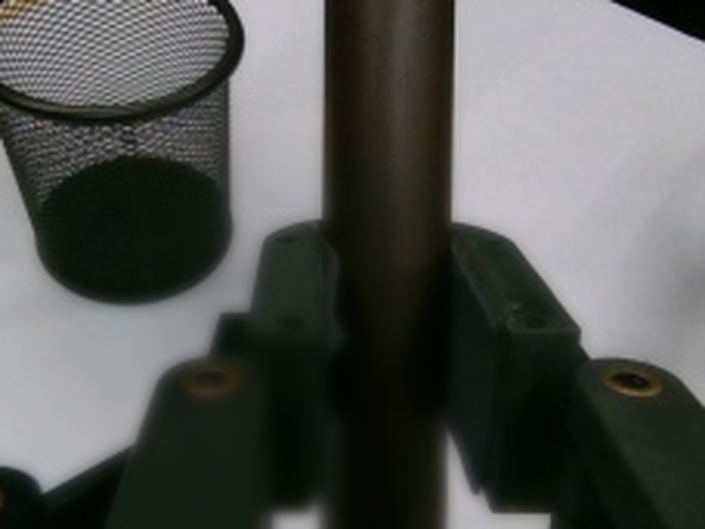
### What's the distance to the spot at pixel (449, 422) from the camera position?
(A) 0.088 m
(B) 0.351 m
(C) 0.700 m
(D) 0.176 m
(A)

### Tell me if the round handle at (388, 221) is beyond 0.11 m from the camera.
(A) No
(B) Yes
(A)

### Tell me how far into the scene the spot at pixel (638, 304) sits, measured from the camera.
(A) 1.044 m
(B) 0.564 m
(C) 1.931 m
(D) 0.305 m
(D)

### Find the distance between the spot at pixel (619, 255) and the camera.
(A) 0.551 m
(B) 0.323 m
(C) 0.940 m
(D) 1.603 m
(B)

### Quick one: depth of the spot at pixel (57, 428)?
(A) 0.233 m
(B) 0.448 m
(A)

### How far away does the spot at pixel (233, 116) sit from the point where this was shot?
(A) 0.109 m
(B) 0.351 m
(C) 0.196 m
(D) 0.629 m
(B)

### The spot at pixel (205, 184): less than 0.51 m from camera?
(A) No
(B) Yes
(B)

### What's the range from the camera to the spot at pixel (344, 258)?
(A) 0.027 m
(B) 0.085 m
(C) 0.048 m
(B)

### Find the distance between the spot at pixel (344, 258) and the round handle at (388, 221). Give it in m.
0.007 m.

